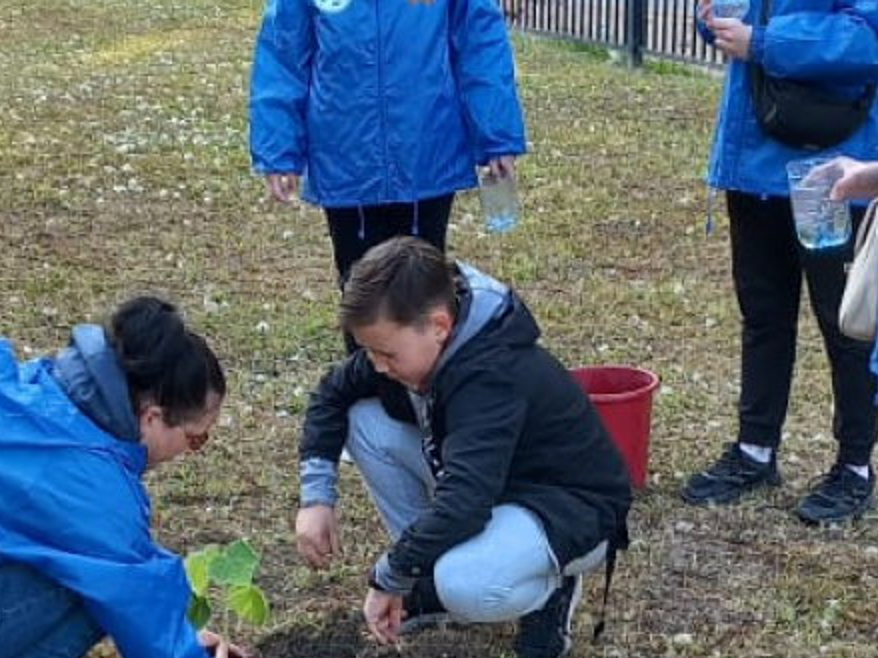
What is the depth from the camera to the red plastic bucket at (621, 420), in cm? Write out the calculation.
Edges: (579, 367), (644, 486)
Physical size across the line of sight ≈ 36.1 cm
Size in the image = sqrt((644 - 579)^2 + (486 - 367)^2) = 136 px
Focal length ≈ 1460 px
Depth = focal length * physical size / size in the image = 1460 * 36.1 / 136 = 387.5 cm
